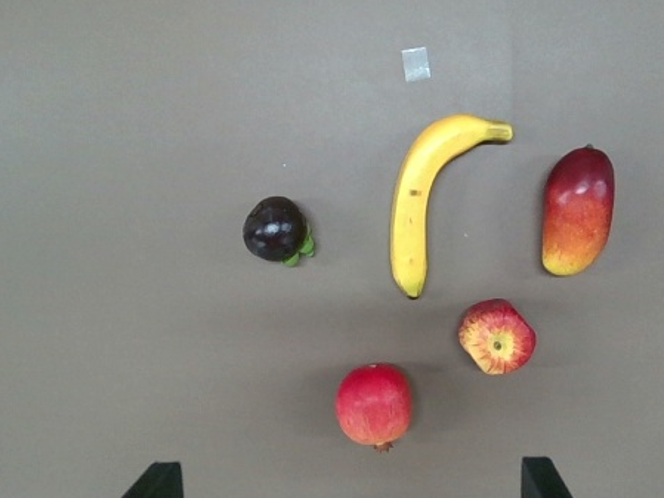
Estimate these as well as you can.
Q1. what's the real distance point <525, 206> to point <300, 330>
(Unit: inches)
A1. The real-world distance between point <525, 206> and point <300, 330> is approximately 10.3 in.

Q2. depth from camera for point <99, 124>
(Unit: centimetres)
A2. Point <99, 124> sits 60.5 cm from the camera.

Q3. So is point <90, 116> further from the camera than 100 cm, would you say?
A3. nope

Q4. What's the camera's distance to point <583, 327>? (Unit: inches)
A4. From where the picture was taken, point <583, 327> is about 22.0 in away.

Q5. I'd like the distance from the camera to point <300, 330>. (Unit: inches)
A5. The camera is separated from point <300, 330> by 23.8 in.

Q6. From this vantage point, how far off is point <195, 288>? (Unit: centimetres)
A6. The depth of point <195, 288> is 61.6 cm.

